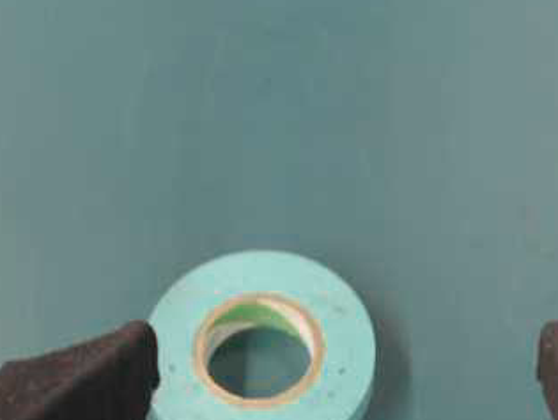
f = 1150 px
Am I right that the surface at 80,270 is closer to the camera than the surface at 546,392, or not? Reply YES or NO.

NO.

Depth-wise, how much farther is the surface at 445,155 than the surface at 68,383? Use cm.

18.3 centimetres.

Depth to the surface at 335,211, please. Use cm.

29.4 centimetres.

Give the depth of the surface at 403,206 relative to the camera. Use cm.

29.4 centimetres.

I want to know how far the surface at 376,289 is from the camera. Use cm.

28.0 centimetres.

